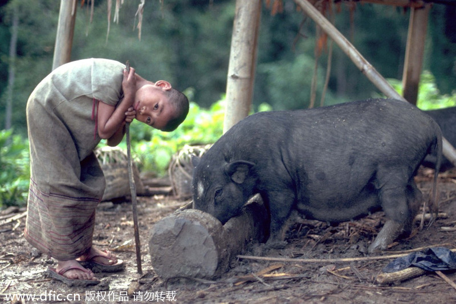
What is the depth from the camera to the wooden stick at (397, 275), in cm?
294.7
